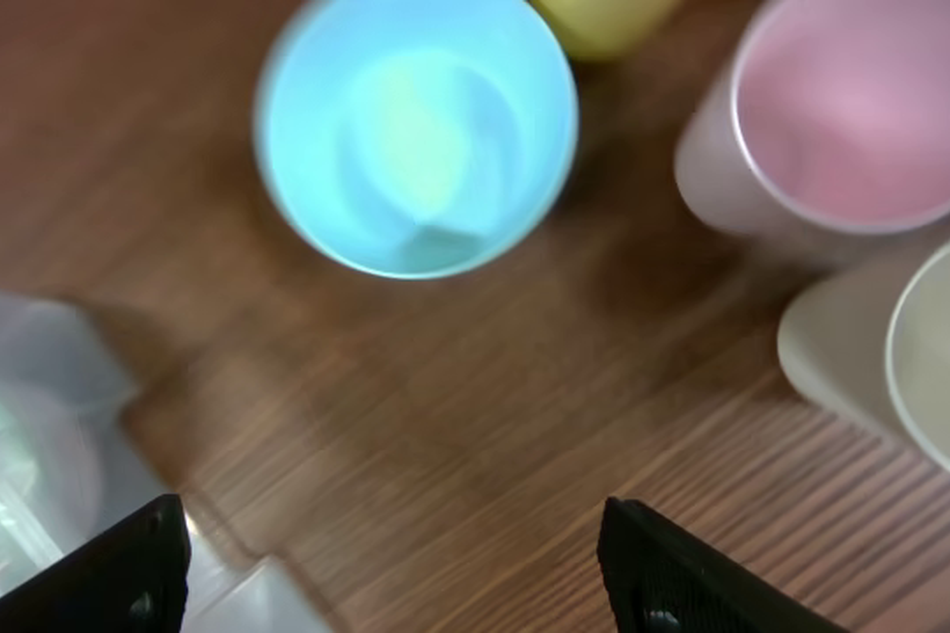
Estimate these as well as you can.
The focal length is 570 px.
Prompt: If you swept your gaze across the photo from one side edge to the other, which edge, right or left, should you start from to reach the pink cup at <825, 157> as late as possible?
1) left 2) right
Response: 1

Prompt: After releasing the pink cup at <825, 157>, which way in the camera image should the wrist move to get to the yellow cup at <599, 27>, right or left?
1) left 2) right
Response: 1

